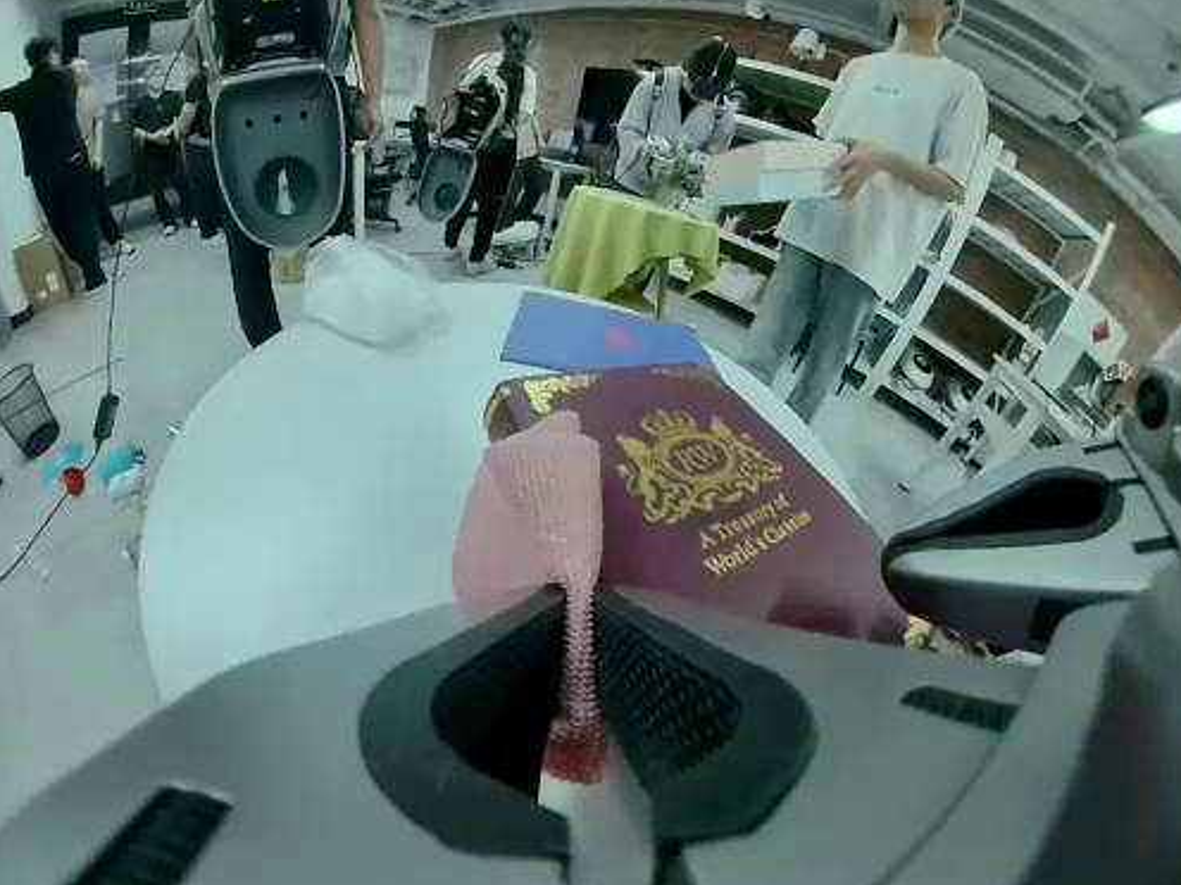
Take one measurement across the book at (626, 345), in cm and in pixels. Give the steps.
Actual size ≈ 20.3 cm
Edge pixels: (513, 324), (710, 361)
Apparent size = √((710 - 513)² + (361 - 324)²) = 200 px
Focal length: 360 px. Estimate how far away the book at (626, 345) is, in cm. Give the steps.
Distance from the camera = focal length × actual size / apparent size = 360 × 20.3 / 200 = 36.5 cm
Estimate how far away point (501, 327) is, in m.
0.326
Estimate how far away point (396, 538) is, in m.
0.154
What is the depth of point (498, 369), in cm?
27.4
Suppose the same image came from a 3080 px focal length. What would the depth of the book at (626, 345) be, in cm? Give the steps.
Distance from the camera = focal length × actual size / apparent size = 3080 × 20.3 / 200 = 312.6 cm
